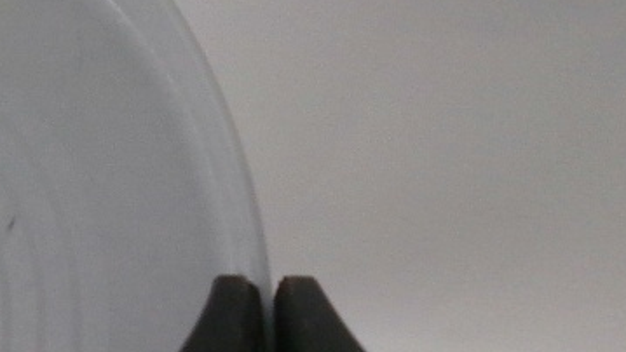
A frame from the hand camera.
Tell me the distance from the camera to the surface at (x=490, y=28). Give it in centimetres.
25.2
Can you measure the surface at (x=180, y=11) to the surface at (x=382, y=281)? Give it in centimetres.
11.6
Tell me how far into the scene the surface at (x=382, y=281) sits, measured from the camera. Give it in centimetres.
23.7
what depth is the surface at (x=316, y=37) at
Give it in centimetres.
26.0
